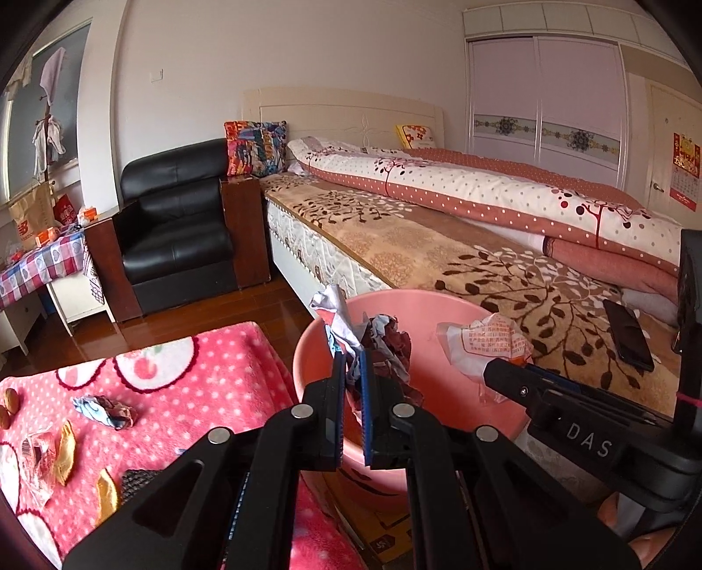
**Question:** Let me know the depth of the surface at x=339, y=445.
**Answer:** 67 millimeters

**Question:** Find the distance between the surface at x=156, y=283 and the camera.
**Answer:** 1021 millimeters

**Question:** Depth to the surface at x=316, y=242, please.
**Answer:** 753 millimeters

